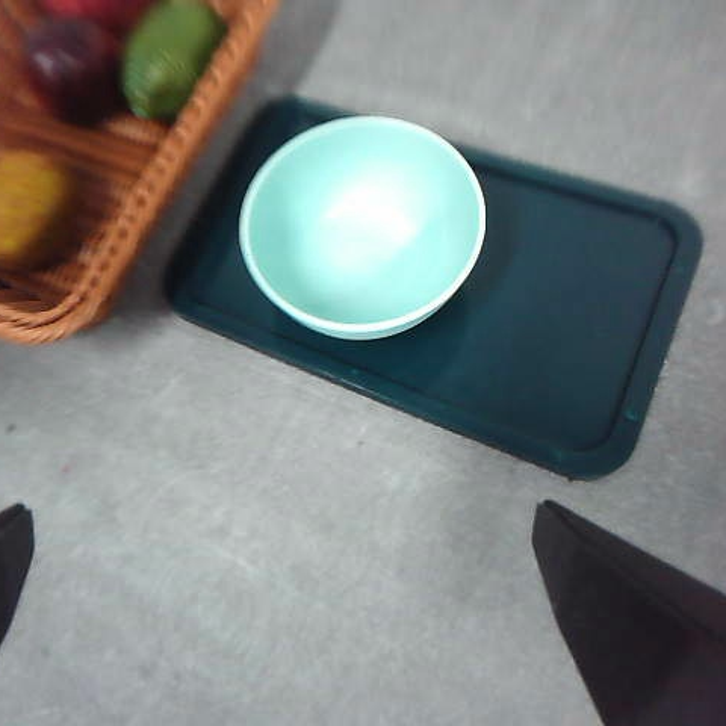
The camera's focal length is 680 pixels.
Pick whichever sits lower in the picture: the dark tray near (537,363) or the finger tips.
the finger tips
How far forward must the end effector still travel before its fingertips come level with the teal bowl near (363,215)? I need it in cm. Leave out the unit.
28.3
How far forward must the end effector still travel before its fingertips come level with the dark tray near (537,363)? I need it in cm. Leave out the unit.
22.3
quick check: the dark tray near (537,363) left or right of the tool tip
right
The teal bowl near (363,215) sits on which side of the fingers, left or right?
right
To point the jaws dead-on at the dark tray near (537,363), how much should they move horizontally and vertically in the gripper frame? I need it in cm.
13.1 to the right, then 5.7 down
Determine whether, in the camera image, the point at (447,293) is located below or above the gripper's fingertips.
above
